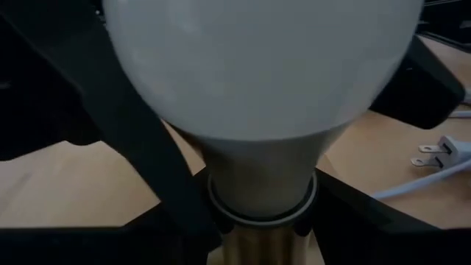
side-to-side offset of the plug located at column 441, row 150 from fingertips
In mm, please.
142 millimeters to the right.
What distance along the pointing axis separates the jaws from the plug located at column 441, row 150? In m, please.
About 0.064 meters.
